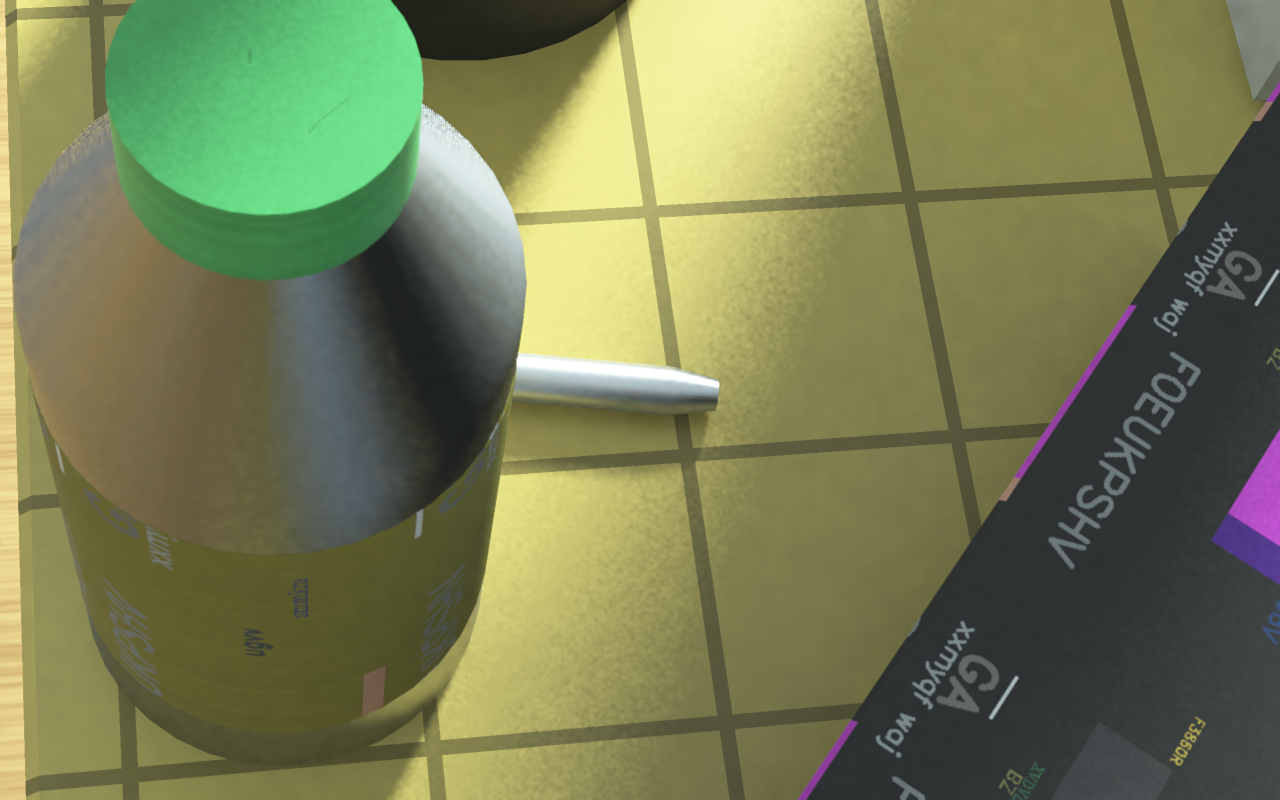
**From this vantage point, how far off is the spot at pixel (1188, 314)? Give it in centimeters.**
31.7 centimetres

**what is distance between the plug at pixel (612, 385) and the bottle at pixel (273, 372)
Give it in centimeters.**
11.9 centimetres

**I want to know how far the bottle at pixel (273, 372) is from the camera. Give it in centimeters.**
25.4 centimetres

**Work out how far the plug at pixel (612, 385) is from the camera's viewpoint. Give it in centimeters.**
36.8 centimetres

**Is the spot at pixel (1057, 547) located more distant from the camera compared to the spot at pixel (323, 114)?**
yes

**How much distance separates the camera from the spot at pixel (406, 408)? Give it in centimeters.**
26.3 centimetres

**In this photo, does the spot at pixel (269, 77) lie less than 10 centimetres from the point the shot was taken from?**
no

